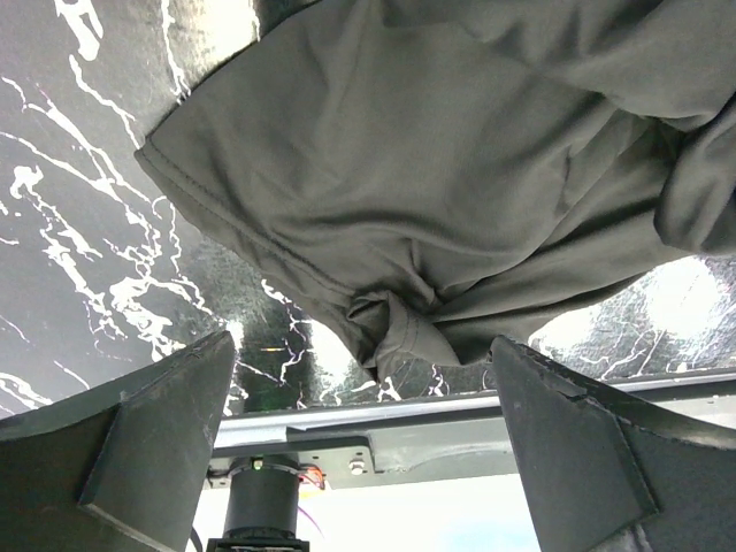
Work out how far the spot at pixel (244, 304) is from the camera's viewpoint.
1. 508 mm 2. 276 mm
2. 276 mm
Which sits further from the lens, the spot at pixel (636, 490) or the spot at pixel (464, 46)?
1. the spot at pixel (636, 490) 2. the spot at pixel (464, 46)
2. the spot at pixel (464, 46)
What's the range from the camera to the spot at pixel (412, 465)?
1. 440 mm 2. 644 mm
1. 440 mm
What's the distance from my viewpoint to the spot at pixel (296, 66)?
1. 862 mm 2. 394 mm 3. 180 mm 4. 82 mm
3. 180 mm
